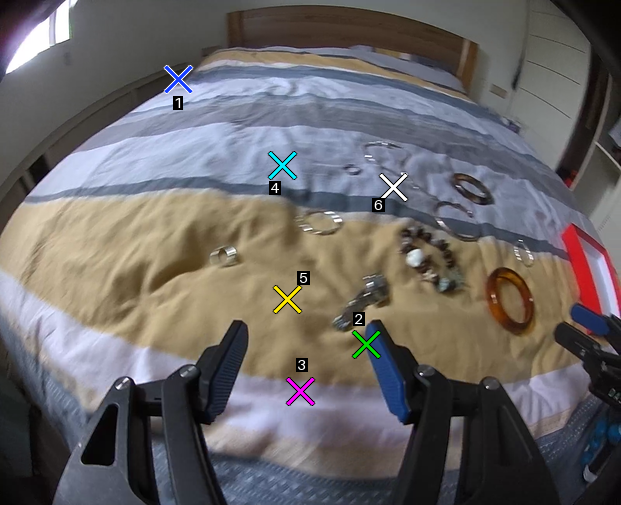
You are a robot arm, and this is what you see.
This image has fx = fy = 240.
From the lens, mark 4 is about 0.277 m away.
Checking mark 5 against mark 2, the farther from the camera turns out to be mark 5.
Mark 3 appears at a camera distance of 0.132 m.
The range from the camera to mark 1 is 1.315 m.
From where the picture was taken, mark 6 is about 0.268 m away.
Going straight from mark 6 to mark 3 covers 0.244 m.
